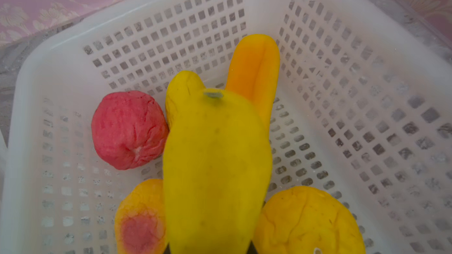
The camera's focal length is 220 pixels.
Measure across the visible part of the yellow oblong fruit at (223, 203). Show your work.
Actual size ≈ 3.2 cm
Endpoints: (164, 203), (262, 203)
Size in pixels = 262 - 164 = 98 px
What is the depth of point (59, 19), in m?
0.403
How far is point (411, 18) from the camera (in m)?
0.266
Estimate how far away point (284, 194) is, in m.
0.150
